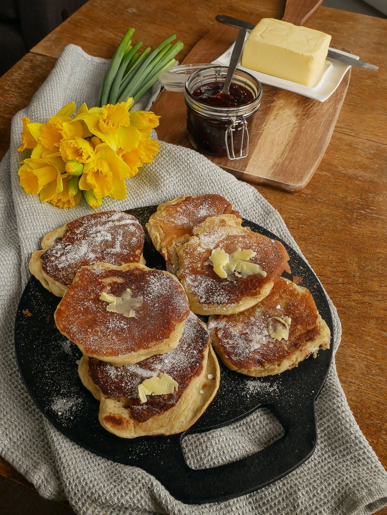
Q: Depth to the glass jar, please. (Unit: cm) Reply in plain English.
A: Its depth is about 76.7 cm.
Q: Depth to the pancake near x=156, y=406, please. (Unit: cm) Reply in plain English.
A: Its depth is about 59.6 cm.
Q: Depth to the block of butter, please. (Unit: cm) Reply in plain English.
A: Its depth is about 85.3 cm.
